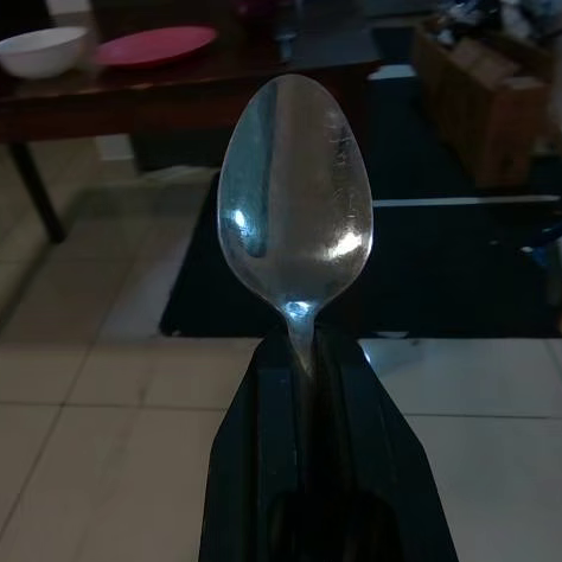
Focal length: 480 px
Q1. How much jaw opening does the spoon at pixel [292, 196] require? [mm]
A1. 37 millimeters.

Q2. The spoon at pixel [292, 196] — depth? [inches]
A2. 4.5 inches.

